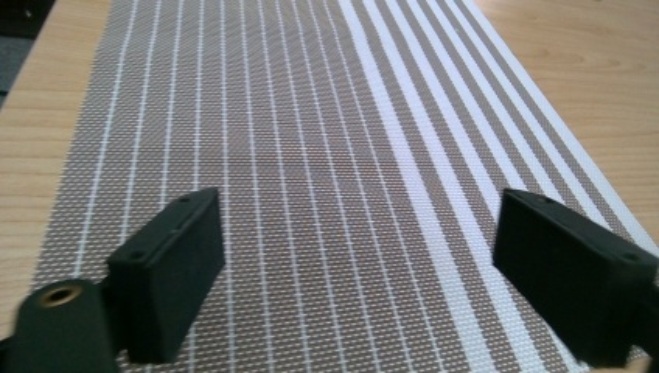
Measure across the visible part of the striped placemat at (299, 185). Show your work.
Physical size ≈ 30.1 cm
Edge pixels: (61, 185), (610, 185)
Size in pixels = 610 - 61 = 549 px
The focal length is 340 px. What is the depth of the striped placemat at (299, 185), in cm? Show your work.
Depth = focal length × physical size / size in pixels = 340 × 30.1 / 549 = 18.6 cm
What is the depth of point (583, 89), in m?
0.283
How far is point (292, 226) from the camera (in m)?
0.148
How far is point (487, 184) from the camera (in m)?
0.190
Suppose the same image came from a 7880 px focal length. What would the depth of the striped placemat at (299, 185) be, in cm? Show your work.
Depth = focal length × physical size / size in pixels = 7880 × 30.1 / 549 = 432.0 cm
